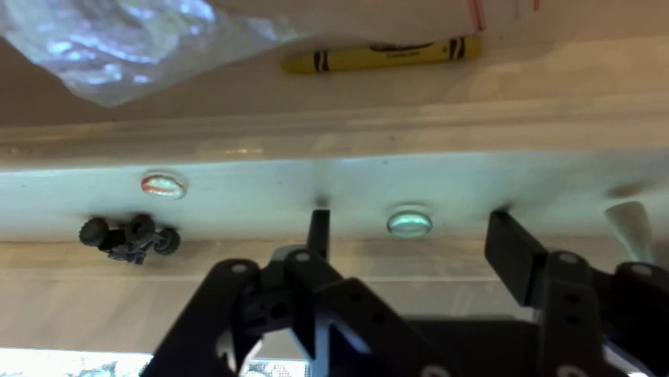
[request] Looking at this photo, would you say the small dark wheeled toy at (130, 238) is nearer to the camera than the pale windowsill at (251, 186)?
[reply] no
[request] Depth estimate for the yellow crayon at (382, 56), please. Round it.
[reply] about 17 centimeters
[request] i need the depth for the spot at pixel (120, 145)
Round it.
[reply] about 14 centimeters
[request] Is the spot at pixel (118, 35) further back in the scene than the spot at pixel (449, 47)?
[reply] no
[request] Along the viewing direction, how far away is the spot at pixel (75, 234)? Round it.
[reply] about 20 centimeters
